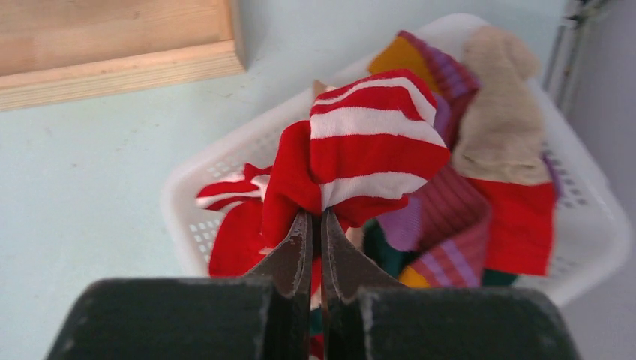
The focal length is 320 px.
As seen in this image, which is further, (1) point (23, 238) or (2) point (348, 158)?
(1) point (23, 238)

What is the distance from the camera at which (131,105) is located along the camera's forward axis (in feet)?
1.341

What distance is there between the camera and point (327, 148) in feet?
0.437

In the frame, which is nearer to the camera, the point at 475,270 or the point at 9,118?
the point at 475,270

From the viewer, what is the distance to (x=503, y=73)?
0.269 meters

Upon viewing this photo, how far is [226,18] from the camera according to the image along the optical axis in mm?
364

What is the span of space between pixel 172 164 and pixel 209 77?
0.387ft

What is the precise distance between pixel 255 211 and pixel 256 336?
260mm

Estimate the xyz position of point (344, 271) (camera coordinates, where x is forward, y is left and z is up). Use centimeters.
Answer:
(8.0, -0.6, -2.3)

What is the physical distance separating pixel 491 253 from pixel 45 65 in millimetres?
556

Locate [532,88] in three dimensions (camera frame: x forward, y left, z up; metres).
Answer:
(0.281, -0.186, 0.080)

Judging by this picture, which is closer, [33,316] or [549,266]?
[549,266]

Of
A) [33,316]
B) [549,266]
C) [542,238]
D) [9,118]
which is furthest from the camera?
[9,118]

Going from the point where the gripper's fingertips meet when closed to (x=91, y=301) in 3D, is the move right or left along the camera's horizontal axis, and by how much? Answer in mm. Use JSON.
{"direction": "left", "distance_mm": 22}

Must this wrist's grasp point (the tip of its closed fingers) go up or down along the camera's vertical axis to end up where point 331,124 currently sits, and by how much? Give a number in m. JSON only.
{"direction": "up", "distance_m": 0.041}

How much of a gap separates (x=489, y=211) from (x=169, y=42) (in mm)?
415

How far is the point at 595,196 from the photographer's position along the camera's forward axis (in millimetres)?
277

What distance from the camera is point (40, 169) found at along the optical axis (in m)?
0.402

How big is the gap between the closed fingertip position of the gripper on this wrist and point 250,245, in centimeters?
15.0

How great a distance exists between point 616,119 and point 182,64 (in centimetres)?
48.4

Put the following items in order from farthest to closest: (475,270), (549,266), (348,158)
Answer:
(549,266), (475,270), (348,158)

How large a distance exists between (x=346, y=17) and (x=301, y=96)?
0.615 ft

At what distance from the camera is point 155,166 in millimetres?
397

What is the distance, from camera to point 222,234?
285 mm

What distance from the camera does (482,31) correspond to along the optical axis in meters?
0.282

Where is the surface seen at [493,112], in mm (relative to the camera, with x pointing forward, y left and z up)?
(280, -151, 59)

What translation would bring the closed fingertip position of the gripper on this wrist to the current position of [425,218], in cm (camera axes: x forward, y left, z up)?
(10.9, -8.5, -1.4)
